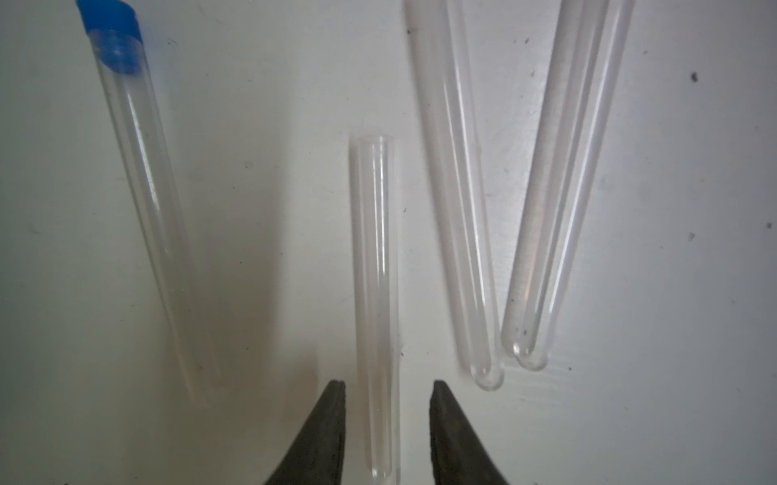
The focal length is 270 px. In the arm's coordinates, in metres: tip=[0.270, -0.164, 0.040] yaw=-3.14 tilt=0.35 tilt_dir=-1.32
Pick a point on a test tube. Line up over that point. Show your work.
Test tube: pixel (111, 27)
Going straight down, the gripper lands at: (394, 352)
Error right in the picture ~ -0.104 m
Error up in the picture ~ 0.123 m
Picture right, in the arm's axes = (cos(yaw), sin(yaw)) = (cos(-3.14), sin(-3.14)) = (-1.000, -0.002)
Picture up, in the arm's axes = (-sin(yaw), cos(yaw)) = (0.002, -1.000)
Move = error right * picture right + error up * picture up = -0.104 * (-1.000, -0.002) + 0.123 * (0.002, -1.000) = (0.104, -0.123) m
Goal = tip + move = (0.270, -0.164) + (0.104, -0.123) = (0.374, -0.287) m
Distance to move = sqrt(0.104**2 + (-0.123)**2) = 0.161 m
Lined up before the move (within 0.02 m)? 0.161 >= 0.02, so no
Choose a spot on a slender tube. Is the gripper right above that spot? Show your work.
Slender tube: pixel (373, 204)
Going straight down, the gripper lands at: (394, 352)
Error right in the picture ~ -0.009 m
Error up in the picture ~ 0.062 m
Picture right, in the arm's axes = (cos(yaw), sin(yaw)) = (cos(-3.14), sin(-3.14)) = (-1.000, -0.002)
Picture up, in the arm's axes = (-sin(yaw), cos(yaw)) = (0.002, -1.000)
Move = error right * picture right + error up * picture up = -0.009 * (-1.000, -0.002) + 0.062 * (0.002, -1.000) = (0.009, -0.062) m
Goal = tip + move = (0.270, -0.164) + (0.009, -0.062) = (0.279, -0.226) m
Distance to move = sqrt(0.009**2 + (-0.062)**2) = 0.063 m
Lined up (within 0.02 m)? 0.063 >= 0.02, so no
